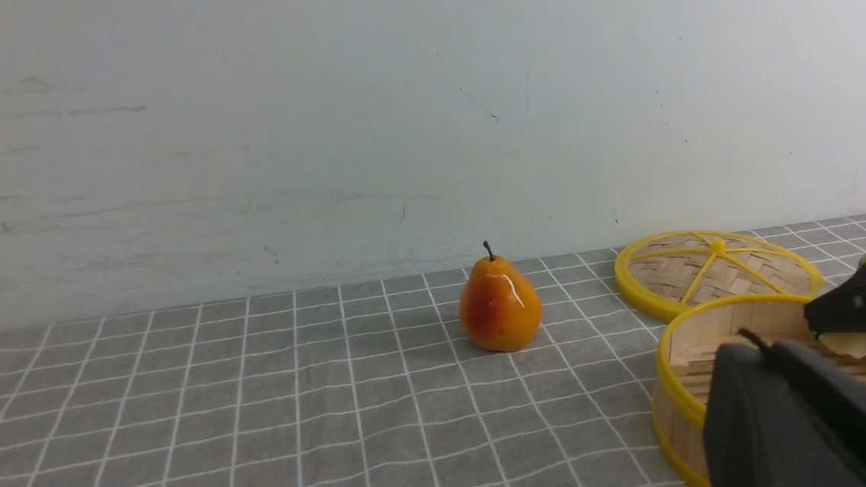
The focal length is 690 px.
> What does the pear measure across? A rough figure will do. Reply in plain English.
The width of the pear is 0.08 m.
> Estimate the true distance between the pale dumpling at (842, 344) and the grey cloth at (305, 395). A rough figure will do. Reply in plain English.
Measured in 3D, the distance from the pale dumpling to the grey cloth is 0.42 m.
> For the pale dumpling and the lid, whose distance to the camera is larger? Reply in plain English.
Between the lid and the pale dumpling, the one that lies farther from the camera is the lid.
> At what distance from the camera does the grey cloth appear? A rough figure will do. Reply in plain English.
The z-distance from the camera to the grey cloth is 0.59 m.
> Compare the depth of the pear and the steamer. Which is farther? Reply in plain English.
As for the pear and the steamer, the farther away is the pear.
